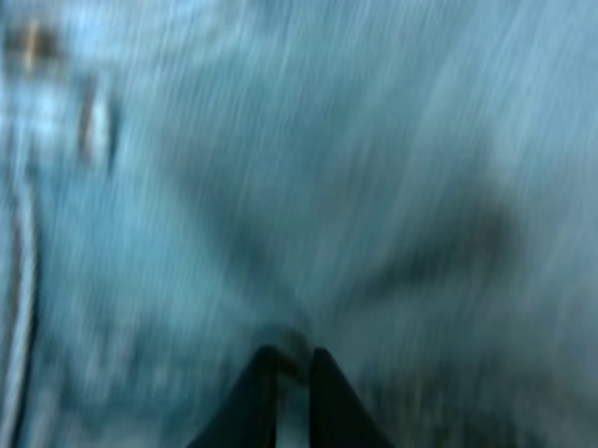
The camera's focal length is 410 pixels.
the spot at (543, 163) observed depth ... 0.111 meters
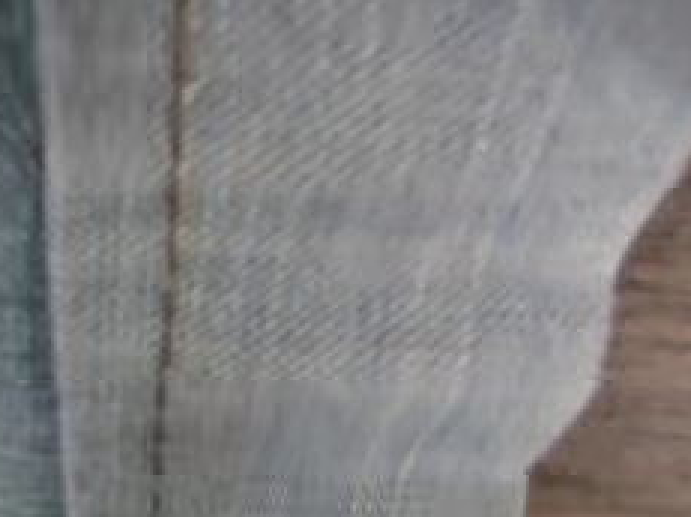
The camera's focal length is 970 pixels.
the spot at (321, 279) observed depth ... 0.078 meters
